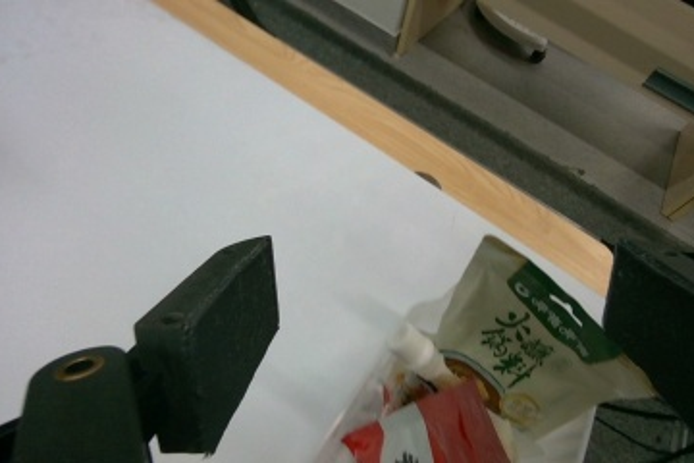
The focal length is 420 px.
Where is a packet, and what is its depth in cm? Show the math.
Location: (519, 340)
Opposite edges: (461, 279), (586, 410)
Size in pixels = sqrt((586 - 461)^2 + (410 - 279)^2) = 181 px
Actual size ≈ 12.3 cm
Distance = focal length * actual size / size in pixels = 420 * 12.3 / 181 = 28.5 cm
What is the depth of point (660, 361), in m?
0.083
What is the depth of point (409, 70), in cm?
157.3
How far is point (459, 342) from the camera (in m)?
0.316
